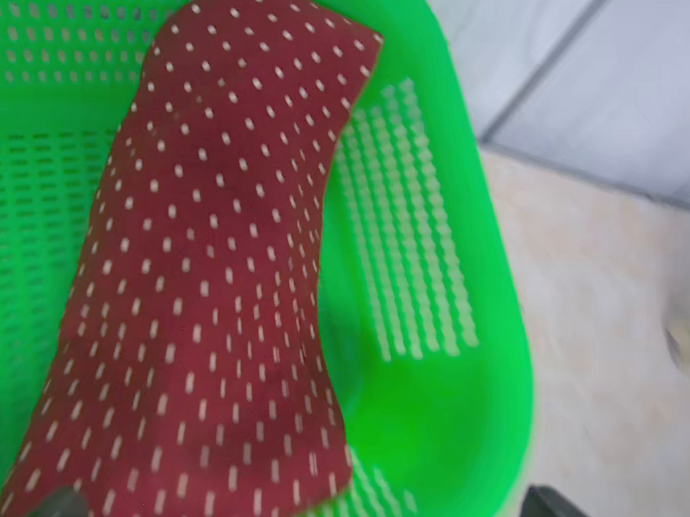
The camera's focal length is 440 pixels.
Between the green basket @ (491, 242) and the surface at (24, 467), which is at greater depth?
the green basket @ (491, 242)
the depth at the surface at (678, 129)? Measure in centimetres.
~39.2 cm
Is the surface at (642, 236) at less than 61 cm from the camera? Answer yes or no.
yes
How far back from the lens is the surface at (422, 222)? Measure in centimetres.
~23.3 cm
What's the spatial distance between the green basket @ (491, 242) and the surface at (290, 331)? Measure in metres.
~0.101 m
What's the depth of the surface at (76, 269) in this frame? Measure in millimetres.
~208 mm
